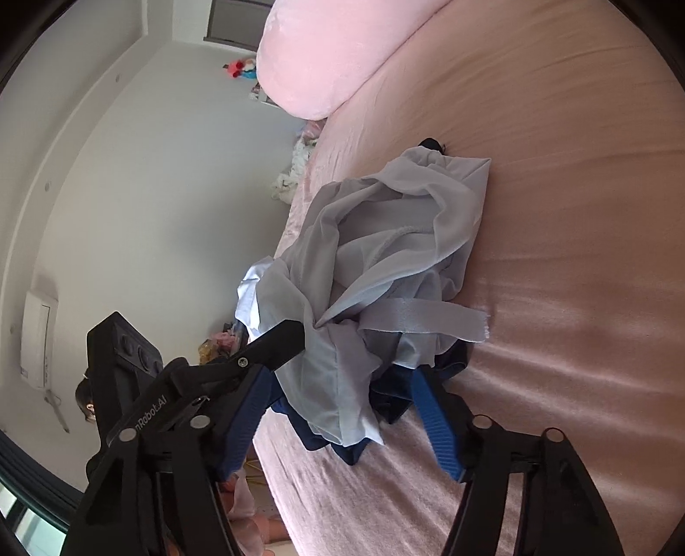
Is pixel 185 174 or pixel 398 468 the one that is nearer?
pixel 398 468

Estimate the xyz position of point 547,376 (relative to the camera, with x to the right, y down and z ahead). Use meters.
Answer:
(0.082, 0.037, 0.080)

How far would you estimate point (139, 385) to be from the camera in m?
0.10

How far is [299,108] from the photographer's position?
2.447 ft

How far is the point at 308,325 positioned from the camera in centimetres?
12.7

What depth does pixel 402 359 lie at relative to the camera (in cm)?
12.8

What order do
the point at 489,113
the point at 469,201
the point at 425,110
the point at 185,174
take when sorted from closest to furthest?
1. the point at 469,201
2. the point at 489,113
3. the point at 425,110
4. the point at 185,174

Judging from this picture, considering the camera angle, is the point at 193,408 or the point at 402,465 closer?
the point at 193,408

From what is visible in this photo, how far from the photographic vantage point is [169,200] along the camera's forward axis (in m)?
1.54

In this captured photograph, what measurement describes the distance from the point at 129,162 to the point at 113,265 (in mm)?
780

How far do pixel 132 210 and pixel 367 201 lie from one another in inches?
78.07

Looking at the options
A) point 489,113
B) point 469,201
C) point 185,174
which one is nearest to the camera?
point 469,201

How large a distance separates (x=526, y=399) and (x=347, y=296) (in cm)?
9.2

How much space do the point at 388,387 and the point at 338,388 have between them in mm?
30

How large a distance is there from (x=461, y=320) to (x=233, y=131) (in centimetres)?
222.6

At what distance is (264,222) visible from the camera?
185.2 cm

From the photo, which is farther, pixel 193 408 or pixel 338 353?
pixel 338 353

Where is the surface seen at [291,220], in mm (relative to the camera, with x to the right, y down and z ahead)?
(-146, -169, 765)

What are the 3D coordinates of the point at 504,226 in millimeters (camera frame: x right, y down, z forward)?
(87, -30, 126)

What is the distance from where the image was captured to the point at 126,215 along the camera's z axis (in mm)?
1397

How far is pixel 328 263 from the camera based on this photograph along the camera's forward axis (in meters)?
0.14

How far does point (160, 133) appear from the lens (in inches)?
59.74

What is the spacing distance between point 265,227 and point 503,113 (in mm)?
1853
